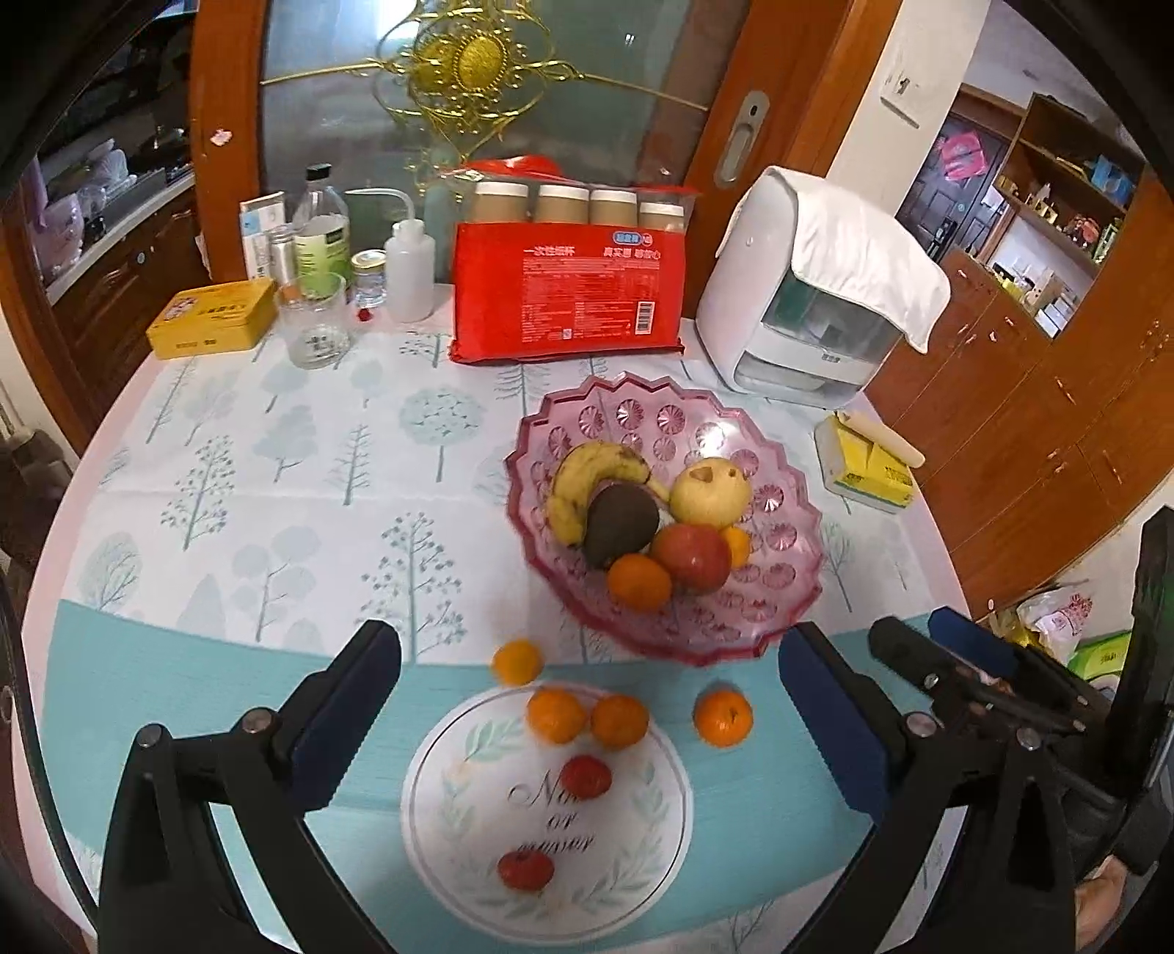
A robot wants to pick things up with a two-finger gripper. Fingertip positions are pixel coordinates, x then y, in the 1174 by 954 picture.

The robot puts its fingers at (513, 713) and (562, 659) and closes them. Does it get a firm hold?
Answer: No

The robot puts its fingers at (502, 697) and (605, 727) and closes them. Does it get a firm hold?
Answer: Yes

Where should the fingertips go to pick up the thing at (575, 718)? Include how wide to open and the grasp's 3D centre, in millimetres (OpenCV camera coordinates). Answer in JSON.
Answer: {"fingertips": [[515, 693], [590, 740]], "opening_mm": 61, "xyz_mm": [-22, 152, 287]}

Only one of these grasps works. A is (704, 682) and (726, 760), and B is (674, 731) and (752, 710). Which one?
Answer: B

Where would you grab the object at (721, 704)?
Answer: [[670, 729], [757, 727]]

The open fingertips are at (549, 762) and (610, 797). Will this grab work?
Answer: Yes

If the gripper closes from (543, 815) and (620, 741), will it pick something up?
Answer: Yes

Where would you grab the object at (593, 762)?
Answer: [[551, 814], [612, 741]]

